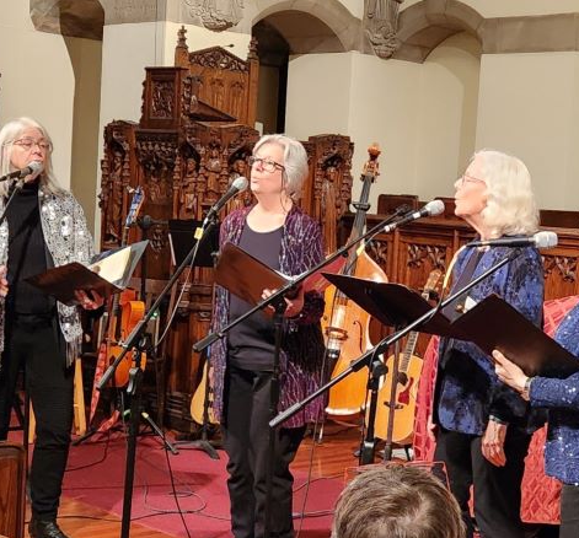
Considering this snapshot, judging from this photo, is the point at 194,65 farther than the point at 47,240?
Yes

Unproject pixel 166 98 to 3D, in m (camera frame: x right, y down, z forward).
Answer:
(-0.83, -1.15, 8.31)

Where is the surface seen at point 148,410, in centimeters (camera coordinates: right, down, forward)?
(-90, 90, 782)

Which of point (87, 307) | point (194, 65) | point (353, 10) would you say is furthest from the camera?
point (353, 10)

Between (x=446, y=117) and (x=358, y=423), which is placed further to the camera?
(x=446, y=117)

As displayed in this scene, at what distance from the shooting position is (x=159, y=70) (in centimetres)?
832

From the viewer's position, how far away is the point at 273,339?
14.4ft

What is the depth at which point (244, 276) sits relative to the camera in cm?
394

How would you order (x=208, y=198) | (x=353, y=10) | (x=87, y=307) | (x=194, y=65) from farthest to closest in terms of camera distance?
(x=353, y=10)
(x=194, y=65)
(x=208, y=198)
(x=87, y=307)

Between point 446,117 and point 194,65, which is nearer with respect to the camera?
point 194,65

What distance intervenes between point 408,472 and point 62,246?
9.64 feet

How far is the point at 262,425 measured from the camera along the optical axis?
4397 millimetres

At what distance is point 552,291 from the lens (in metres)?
7.53

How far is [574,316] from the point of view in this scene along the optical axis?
11.0 ft

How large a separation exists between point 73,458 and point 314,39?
19.8ft

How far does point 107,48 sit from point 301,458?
4.62 m

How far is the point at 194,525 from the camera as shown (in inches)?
217

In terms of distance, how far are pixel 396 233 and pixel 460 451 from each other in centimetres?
446

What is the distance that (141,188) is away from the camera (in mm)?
8144

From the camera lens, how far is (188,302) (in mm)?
7735

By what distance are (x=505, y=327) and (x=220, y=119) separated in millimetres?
5517

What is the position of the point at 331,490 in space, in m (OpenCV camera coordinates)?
(0.22, 1.14, 6.31)

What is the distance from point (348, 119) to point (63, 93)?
2.61 metres
